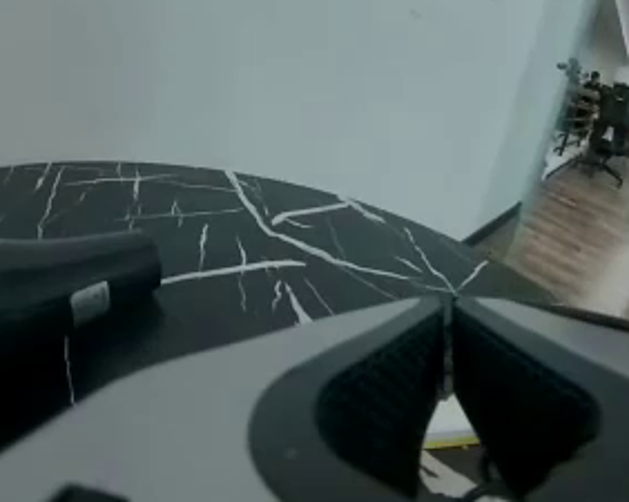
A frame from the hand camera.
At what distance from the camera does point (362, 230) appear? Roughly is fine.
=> approximately 38cm
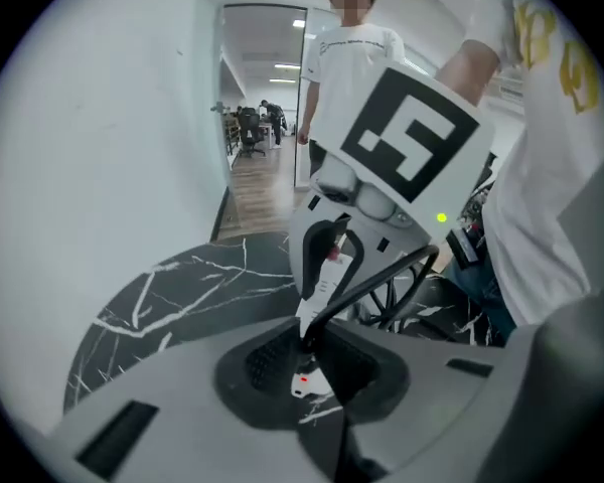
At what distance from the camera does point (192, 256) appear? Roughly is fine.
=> approximately 24cm
